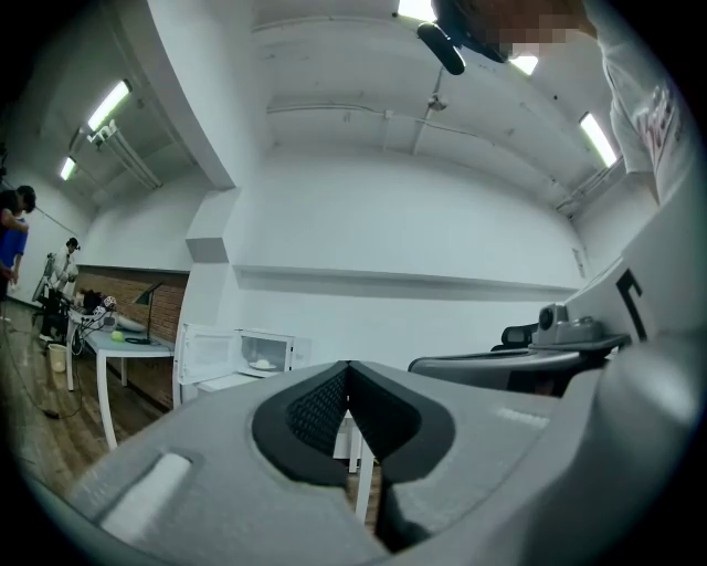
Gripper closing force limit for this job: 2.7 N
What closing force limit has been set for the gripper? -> 2.7 N
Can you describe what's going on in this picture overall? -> A wide fisheye view shows a large white-walled room with a wooden floor and bright ceiling lights, seen from just behind a gripper with dark jaws. A white microwave stands with its door open near a table holding a lamp and cables. A few people are standing at the far left, and someone in a light top is close by at the upper right.
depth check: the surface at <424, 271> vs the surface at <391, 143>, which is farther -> The surface at <391, 143>.
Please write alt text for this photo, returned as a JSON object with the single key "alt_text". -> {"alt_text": "Fisheye view over a gripper with dark jaws in a white-walled room, with an open white microwave, a table with a lamp, and several people around the edges."}
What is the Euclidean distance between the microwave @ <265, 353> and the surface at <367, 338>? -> Roughly 0.74 m.
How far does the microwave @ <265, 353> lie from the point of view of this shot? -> Roughly 1.04 m.
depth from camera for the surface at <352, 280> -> Roughly 1.33 m.
